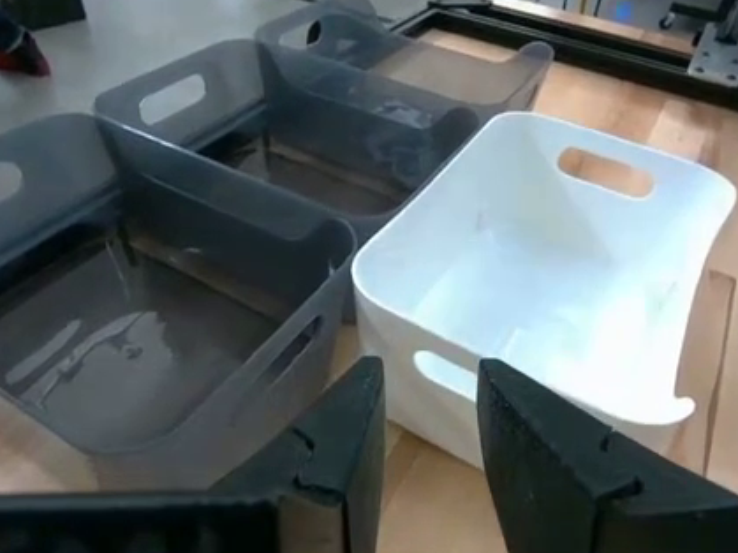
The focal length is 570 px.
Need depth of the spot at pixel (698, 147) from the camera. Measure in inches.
19.5
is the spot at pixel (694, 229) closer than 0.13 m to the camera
no
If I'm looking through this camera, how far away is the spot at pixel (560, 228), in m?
0.364
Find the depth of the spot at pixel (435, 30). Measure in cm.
65.9
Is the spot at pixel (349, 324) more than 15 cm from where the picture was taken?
yes
